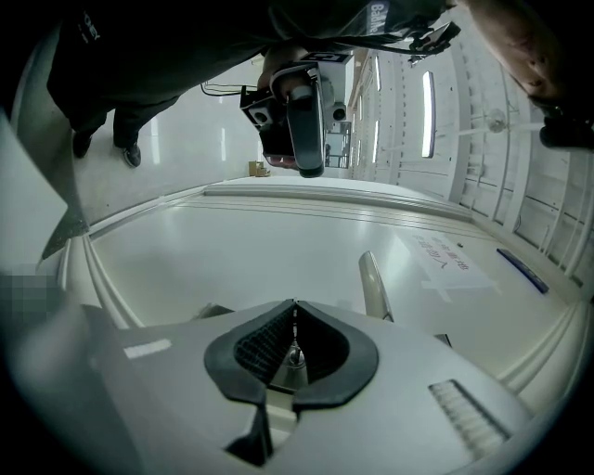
Compared with the spot at (204,242), is the spot at (186,303) farther from the camera? True or false?
false

Please tell me the depth of the spot at (314,283) as seen from the camera. Measure in cm. Round it.
Approximately 22 cm.

Figure out whether the spot at (386,243) or the spot at (400,306) is nearer the camera.
the spot at (400,306)

Am I right that the spot at (345,144) is closer to the camera than the spot at (219,172), or not? True or false?
false

If you stretched a string from the spot at (314,283) straight to the spot at (386,243), how long would it be in cm? Round it.
It's about 25 cm.

Can you estimate how far the spot at (345,144) is from the spot at (186,303) in cm? Round it.
About 675 cm apart.

